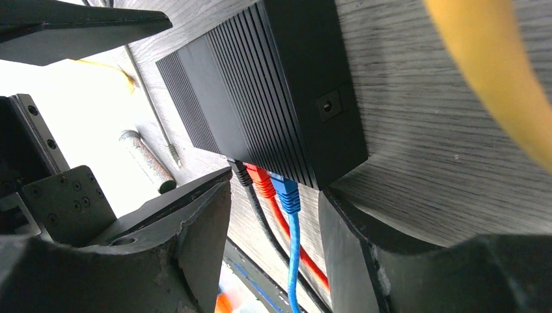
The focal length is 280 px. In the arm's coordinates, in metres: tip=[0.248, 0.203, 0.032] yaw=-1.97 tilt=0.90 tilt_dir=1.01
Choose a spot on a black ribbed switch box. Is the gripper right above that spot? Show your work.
Black ribbed switch box: pixel (258, 78)
Going straight down, the gripper lands at: (273, 188)
Offset right in the image ~ 0.002 m
Offset up in the image ~ 0.067 m
Image right, in the arm's axes = (cos(yaw), sin(yaw)) = (cos(-1.97), sin(-1.97)) = (-0.389, -0.921)
Image up, in the arm's axes = (-sin(yaw), cos(yaw)) = (0.921, -0.389)
Move = offset right * image right + offset up * image up = 0.002 * (-0.389, -0.921) + 0.067 * (0.921, -0.389) = (0.061, -0.028) m
Goal = tip + move = (0.248, 0.203) + (0.061, -0.028) = (0.309, 0.175) m
Length of the move = sqrt(0.061**2 + (-0.028)**2) = 0.067 m
Lined up (within 0.02 m)? 0.067 >= 0.02, so no
